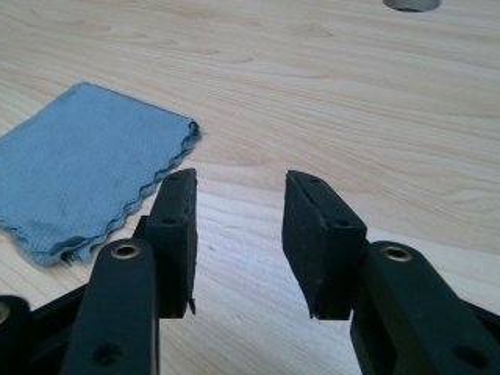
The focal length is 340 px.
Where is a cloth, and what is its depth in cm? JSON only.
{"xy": [67, 174], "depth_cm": 21.7}
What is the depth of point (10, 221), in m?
0.197
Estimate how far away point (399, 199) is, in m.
0.179
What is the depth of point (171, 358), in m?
0.141
